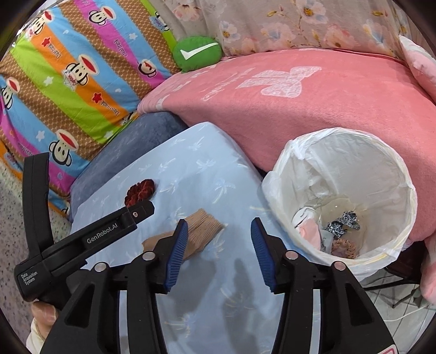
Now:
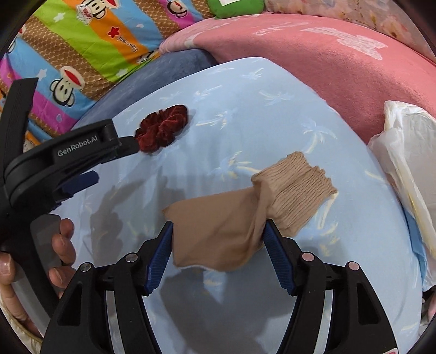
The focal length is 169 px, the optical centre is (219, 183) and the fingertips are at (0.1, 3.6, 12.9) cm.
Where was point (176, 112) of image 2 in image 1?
[146, 185]
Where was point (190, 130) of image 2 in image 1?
[156, 195]
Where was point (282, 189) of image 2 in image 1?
[193, 229]
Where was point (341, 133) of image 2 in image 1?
[241, 183]
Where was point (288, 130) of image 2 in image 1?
[206, 189]
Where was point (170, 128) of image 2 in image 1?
[144, 197]
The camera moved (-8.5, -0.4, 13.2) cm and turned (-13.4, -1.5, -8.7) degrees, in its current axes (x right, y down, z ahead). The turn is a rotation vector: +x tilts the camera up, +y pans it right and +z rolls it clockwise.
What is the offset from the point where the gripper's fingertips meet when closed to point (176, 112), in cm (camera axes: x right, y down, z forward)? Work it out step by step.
In image 1: (146, 185)
Lens distortion: too large to triangulate
Estimated depth ≈ 21.0 cm
Right of the camera ≈ -5.8 cm
Down from the camera ≈ -9.6 cm
Offset = (right, down, depth) - fingertips = (-5.8, -9.6, 21.0) - (0.1, 3.6, 12.9) = (-5.9, -13.2, 8.1) cm
Between the fingers? no
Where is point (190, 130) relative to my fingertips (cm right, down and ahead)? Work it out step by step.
In image 1: (156, 195)
Lens distortion: too large to triangulate
Estimated depth ≈ 21.4 cm
Right of the camera ≈ -3.8 cm
Down from the camera ≈ -7.0 cm
Offset = (right, down, depth) - fingertips = (-3.8, -7.0, 21.4) - (0.1, 3.6, 12.9) = (-3.9, -10.6, 8.5) cm
Between the fingers? no
